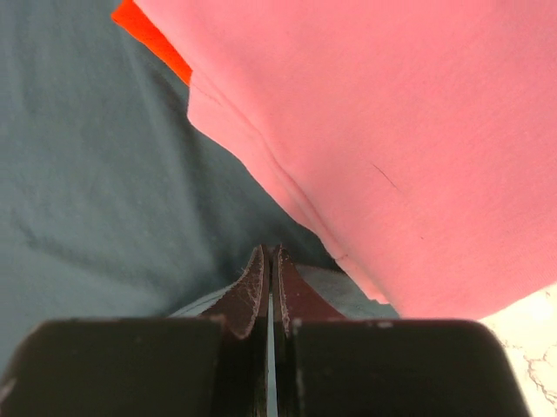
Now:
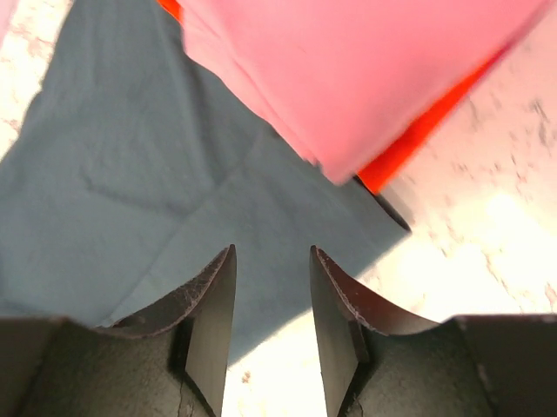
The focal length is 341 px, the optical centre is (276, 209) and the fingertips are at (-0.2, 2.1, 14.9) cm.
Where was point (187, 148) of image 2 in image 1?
[175, 211]
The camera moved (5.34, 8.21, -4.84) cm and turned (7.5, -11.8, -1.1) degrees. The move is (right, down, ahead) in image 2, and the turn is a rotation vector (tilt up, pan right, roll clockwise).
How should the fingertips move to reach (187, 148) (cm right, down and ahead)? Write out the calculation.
Same point in image 1: (175, 211)
Lens distortion: small
With the camera's turn undone = (175, 211) rotated by (-7.5, 11.8, 1.1) degrees = (247, 254)
Parallax in y = 254 - 148 = 106 px
Pixels from centre = 254 - 209 = 45 px
Depth = (focal length * move down - pixels from centre * move ahead) / parallax = (341 * 8.21 - 45 * (-4.84)) / 106 = (2799.61 - (-217.8)) / 106 = 3017.41 / 106 = 28.5 cm
Right of the camera = (x - centre x) * depth / focal length = (187 - 276) * 28.5 / 341 = -7.4 cm
Down from the camera = (y - centre y) * depth / focal length = (148 - 209) * 28.5 / 341 = -5.1 cm
Offset = (right, down, depth) - fingertips = (-7.4, -5.1, 28.5) - (-0.2, 2.1, 14.9) = (-7.2, -7.2, 13.6) cm
If I closed now, would that point be between the fingertips? no
